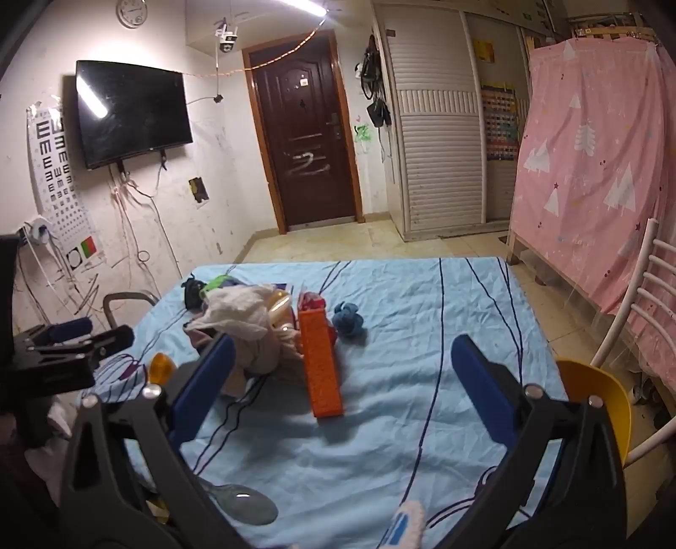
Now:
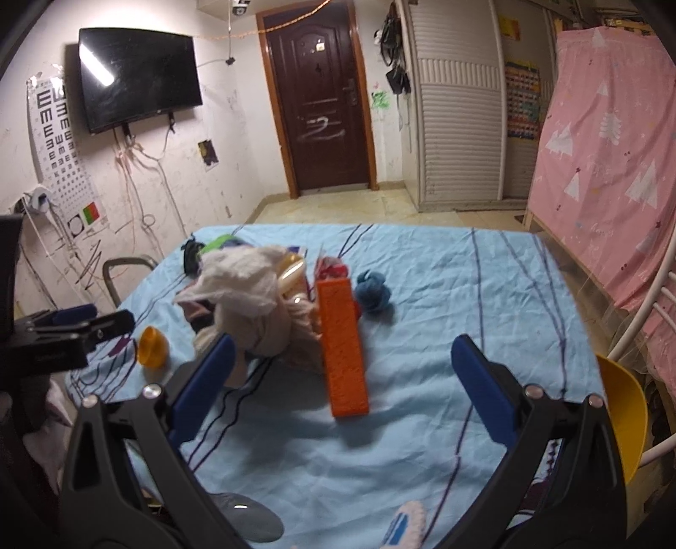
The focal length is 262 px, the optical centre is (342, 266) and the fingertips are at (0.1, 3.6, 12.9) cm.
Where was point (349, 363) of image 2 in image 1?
[326, 374]
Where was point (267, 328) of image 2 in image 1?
[261, 349]
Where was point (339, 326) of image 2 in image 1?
[317, 346]
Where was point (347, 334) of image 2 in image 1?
[324, 352]
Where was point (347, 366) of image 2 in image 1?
[325, 377]
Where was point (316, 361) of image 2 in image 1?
[301, 377]
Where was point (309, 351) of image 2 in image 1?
[295, 369]
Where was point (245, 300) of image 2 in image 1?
[244, 327]
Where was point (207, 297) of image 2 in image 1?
[213, 326]
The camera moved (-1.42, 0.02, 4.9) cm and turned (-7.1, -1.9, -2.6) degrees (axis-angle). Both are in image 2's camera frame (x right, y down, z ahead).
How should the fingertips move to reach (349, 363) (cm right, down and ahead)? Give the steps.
Same point in image 1: (326, 374)
Lens distortion: too large to triangulate
Depth ≈ 15.5 cm
Right of the camera ≈ 0.4 cm
Down from the camera ≈ 6.0 cm
From the fingertips = (right, down, depth) - fingertips = (0.4, 6.0, 15.5) - (0.1, 3.6, 12.9) = (0.3, 2.4, 2.6) cm
Would the fingertips close on that exact spot? no
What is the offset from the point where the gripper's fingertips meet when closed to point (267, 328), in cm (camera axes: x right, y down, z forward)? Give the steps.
Same point in image 1: (261, 349)
Lens distortion: too large to triangulate
Depth ≈ 16.3 cm
Right of the camera ≈ -4.9 cm
Down from the camera ≈ 4.1 cm
From the fingertips = (right, down, depth) - fingertips = (-4.9, 4.1, 16.3) - (0.1, 3.6, 12.9) = (-5.0, 0.5, 3.4) cm
Would the fingertips close on that exact spot? no
